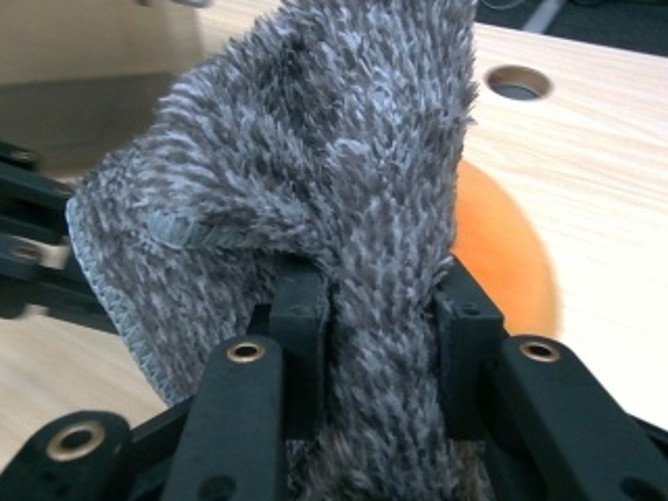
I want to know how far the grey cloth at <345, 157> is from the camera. 0.086 meters, roughly.
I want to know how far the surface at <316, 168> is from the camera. 0.091 meters, roughly.
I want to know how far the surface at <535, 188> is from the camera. 0.285 meters, roughly.
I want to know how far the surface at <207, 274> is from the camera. 0.095 meters, roughly.
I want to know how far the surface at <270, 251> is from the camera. 0.095 meters, roughly.
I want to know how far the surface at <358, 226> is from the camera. 0.084 meters, roughly.
